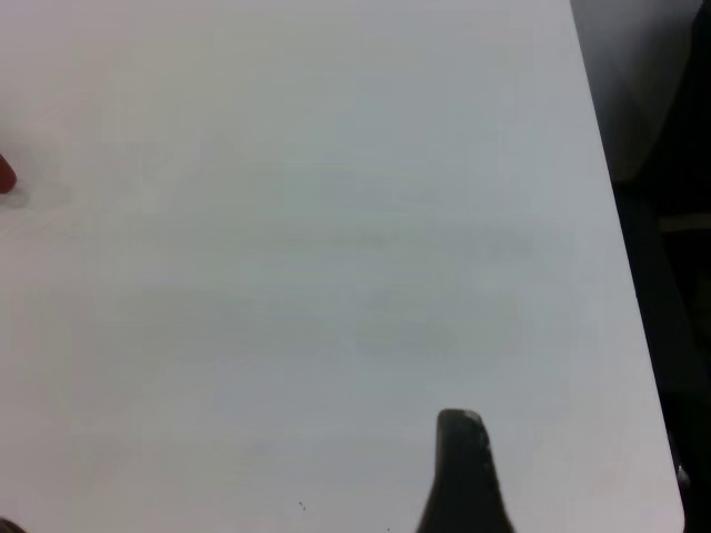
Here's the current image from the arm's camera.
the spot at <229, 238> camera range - 21.6 inches
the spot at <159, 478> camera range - 18.0 inches
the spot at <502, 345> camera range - 20.1 inches
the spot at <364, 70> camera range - 25.3 inches
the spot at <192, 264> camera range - 21.1 inches
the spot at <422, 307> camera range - 20.6 inches
